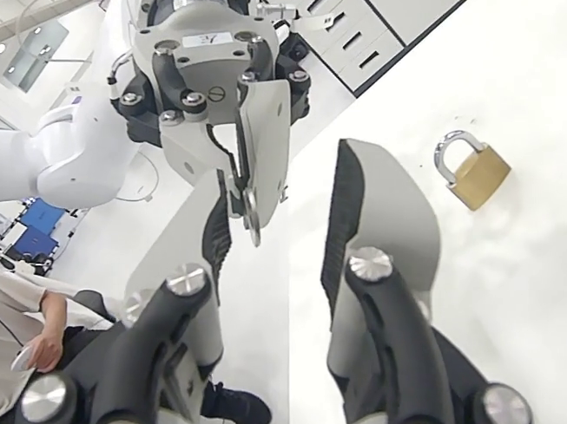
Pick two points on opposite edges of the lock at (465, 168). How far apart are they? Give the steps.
True size ~ 4.1 cm
Edges: (448, 186), (488, 146)
Size in the image = sqrt((488 - 448)**2 + (186 - 146)**2) = 57 px
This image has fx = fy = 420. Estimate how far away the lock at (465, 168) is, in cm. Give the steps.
Depth = focal length * true size / size in the image = 420 * 4.1 / 57 = 30.2 cm
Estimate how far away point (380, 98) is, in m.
0.581
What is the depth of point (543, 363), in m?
0.220
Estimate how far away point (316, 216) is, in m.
0.527
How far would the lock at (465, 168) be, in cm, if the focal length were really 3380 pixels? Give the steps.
Depth = focal length * true size / size in the image = 3380 * 4.1 / 57 = 243.1 cm
